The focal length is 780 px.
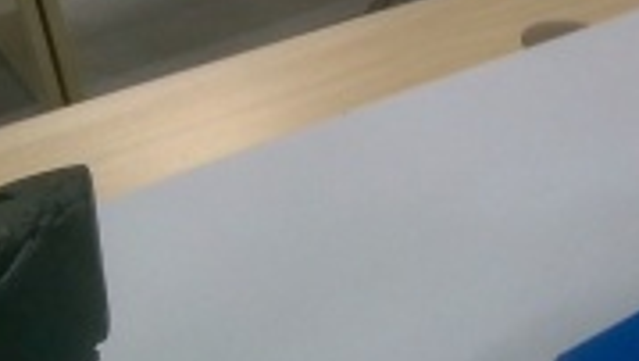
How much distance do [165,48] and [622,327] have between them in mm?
1486

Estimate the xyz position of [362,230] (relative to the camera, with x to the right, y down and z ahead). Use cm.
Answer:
(1.5, 1.7, 26.6)

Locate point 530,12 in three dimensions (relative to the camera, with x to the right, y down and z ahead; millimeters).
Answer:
(120, -95, 430)

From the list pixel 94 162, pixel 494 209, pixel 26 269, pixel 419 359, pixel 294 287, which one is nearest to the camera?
pixel 26 269

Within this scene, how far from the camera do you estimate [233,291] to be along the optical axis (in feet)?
0.811

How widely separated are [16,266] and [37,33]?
1405 mm

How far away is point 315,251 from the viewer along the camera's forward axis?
0.259 metres

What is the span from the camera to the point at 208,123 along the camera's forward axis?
1.167 feet

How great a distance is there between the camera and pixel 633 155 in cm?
29.2

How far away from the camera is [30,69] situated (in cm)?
144.7

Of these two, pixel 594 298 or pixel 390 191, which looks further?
pixel 390 191

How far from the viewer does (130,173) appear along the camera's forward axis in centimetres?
33.0

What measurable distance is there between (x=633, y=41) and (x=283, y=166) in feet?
0.614

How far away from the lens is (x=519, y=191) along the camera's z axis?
278 mm

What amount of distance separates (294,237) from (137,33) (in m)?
1.418

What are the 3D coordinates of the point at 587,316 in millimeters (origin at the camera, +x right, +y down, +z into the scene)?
(82, 41, 232)

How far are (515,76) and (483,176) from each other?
2.86 inches

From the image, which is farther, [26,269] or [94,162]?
[94,162]

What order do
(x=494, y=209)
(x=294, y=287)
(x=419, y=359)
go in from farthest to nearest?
(x=494, y=209)
(x=294, y=287)
(x=419, y=359)

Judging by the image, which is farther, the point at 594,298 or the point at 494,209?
the point at 494,209

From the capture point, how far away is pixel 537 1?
0.440 m

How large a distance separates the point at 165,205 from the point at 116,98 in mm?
115

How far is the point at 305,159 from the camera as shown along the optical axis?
29.7cm
